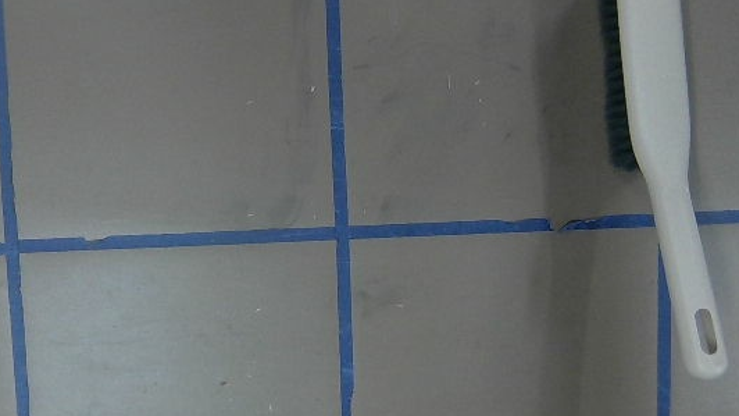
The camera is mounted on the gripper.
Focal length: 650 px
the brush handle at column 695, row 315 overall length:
5.0 inches
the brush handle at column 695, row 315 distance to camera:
15.8 inches
